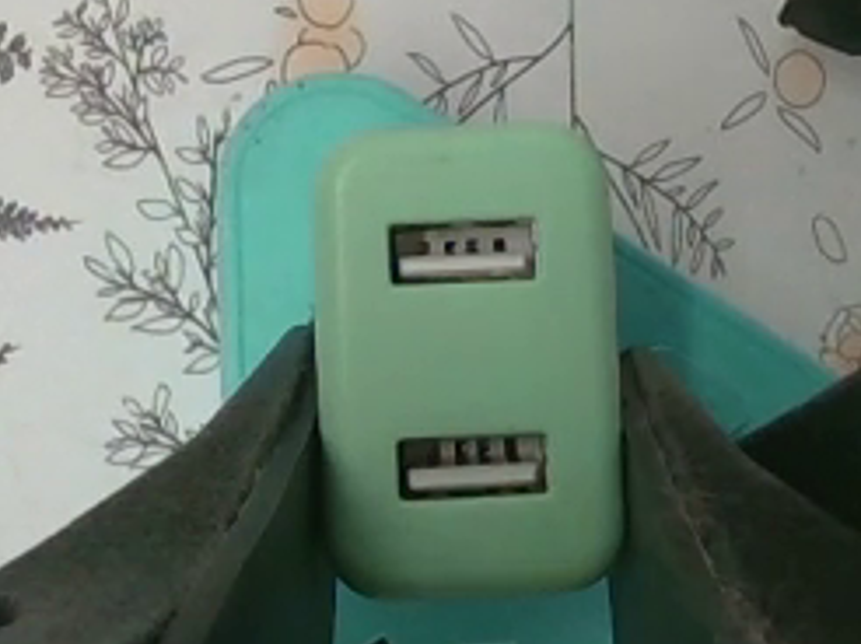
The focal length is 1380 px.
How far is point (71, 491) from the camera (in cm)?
18.0
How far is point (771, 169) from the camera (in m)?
0.216
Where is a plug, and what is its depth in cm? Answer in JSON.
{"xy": [470, 390], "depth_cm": 11.8}
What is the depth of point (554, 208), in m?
0.119
